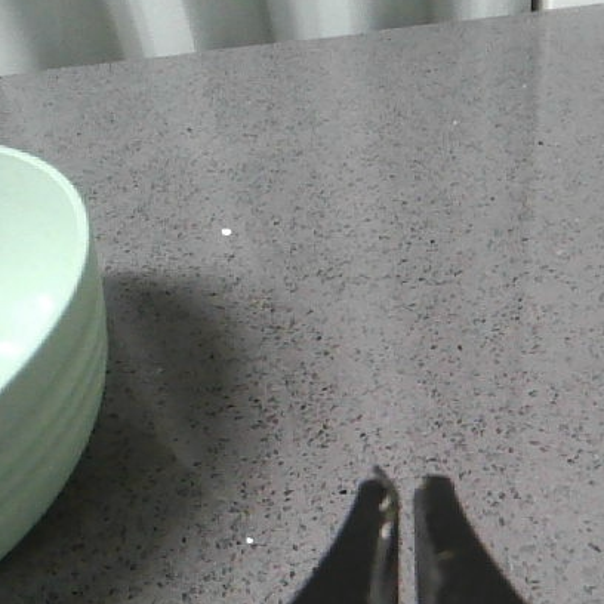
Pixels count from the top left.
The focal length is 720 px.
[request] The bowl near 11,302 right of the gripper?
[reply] nope
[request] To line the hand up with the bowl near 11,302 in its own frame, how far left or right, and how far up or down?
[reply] left 15.9 centimeters; down 2.5 centimeters
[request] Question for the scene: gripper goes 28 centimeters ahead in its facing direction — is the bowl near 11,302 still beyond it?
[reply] nope
